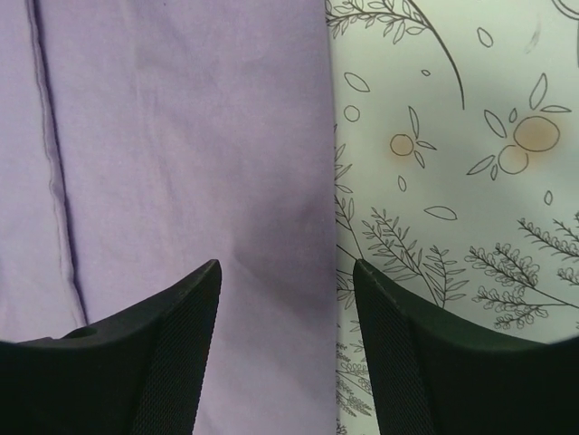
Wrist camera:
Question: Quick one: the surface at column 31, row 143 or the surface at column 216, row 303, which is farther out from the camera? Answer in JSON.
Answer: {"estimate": "surface at column 31, row 143"}

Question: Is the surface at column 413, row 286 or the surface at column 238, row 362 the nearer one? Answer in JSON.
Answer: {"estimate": "surface at column 413, row 286"}

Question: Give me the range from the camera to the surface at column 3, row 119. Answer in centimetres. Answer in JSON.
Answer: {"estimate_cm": 21.6}

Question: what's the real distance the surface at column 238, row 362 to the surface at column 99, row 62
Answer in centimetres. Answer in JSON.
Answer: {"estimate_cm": 17.0}

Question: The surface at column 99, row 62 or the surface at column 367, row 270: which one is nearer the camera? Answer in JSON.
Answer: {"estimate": "surface at column 367, row 270"}

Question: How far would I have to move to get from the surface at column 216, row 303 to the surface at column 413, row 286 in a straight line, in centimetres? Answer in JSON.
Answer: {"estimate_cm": 8.0}

